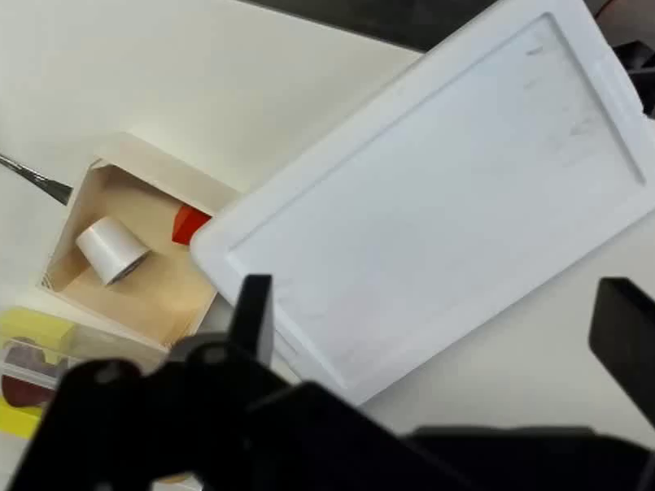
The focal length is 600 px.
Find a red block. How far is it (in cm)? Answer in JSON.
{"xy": [190, 223], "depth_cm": 48.0}
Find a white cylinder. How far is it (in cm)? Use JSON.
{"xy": [111, 249], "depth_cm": 47.7}
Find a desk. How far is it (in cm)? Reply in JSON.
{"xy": [251, 95], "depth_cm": 47.6}
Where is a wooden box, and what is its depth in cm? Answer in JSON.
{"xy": [169, 168], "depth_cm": 47.9}
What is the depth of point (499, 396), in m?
0.545
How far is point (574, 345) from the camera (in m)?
0.521
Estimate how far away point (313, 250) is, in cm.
44.9
